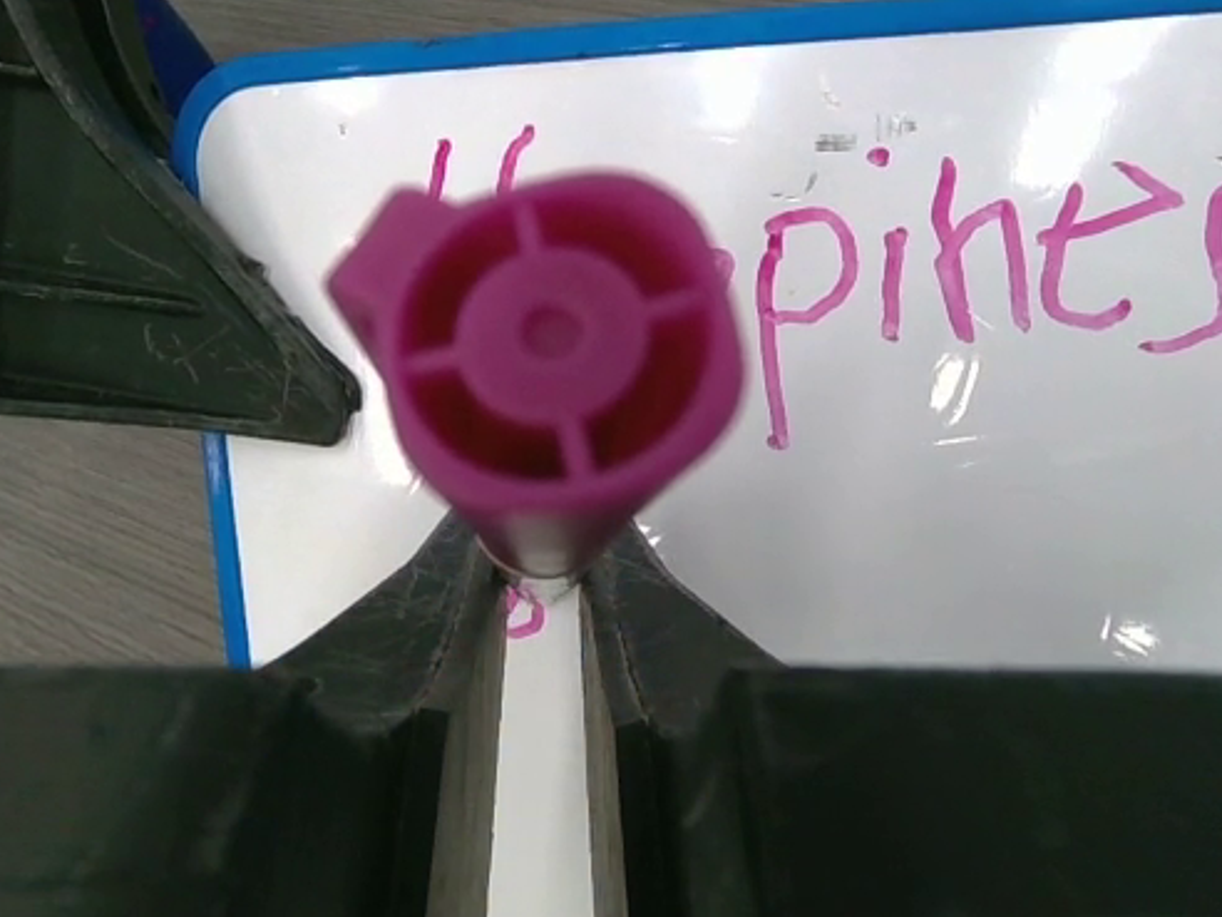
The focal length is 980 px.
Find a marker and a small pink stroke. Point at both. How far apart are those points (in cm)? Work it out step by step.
Marker: pixel (547, 331), depth ≈ 5.4 cm
Small pink stroke: pixel (532, 625), depth ≈ 19.7 cm
Offset across the image ≈ 5.0 cm
Depth offset = 19.7 − 5.4 = 14.3 cm
Straight-line distance = √(offset across the image² + depth offset²) = √(5.0² + 14.3²) = 15.1 cm
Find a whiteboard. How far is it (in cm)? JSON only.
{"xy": [1034, 227], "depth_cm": 15.6}
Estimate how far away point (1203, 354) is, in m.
0.15
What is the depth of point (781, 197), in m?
0.17
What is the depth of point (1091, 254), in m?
0.15
